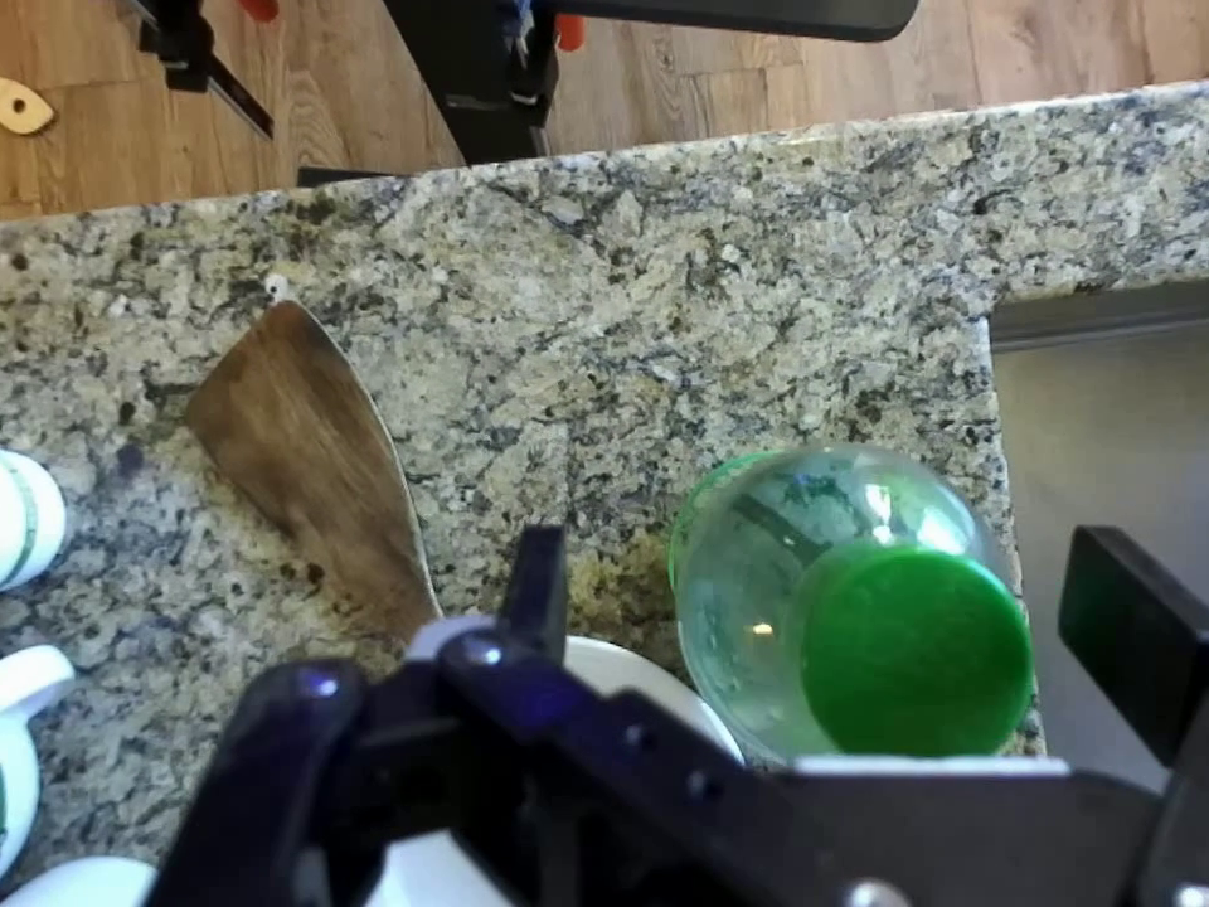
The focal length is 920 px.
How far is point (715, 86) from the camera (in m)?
1.292
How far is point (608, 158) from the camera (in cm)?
42.1
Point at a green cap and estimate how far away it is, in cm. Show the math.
Location: (914, 653)
Edges: (802, 649), (1030, 649)
Size in the image = 1030 - 802 = 228 px
Physical size ~ 3.8 cm
Depth = focal length * physical size / size in the image = 920 * 3.8 / 228 = 15.3 cm
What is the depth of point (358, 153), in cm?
132.7
